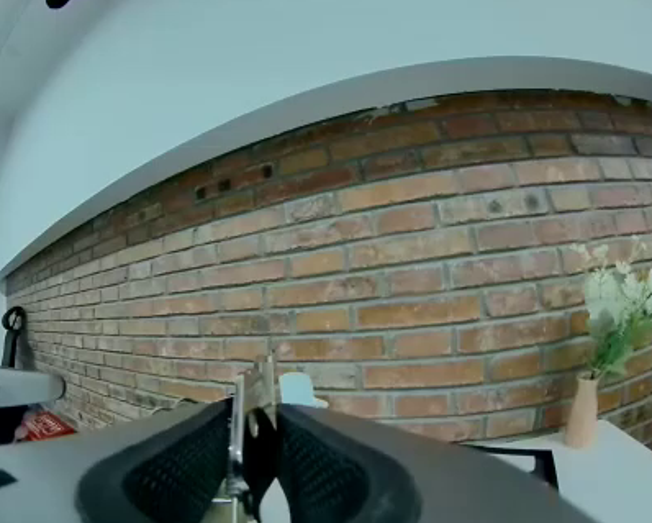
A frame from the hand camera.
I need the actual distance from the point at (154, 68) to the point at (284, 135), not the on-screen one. ~16.9 inches
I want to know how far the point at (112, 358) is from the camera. ~23.2 inches
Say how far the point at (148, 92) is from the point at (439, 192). ~29.0 inches
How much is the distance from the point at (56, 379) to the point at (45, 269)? ~53.2 inches
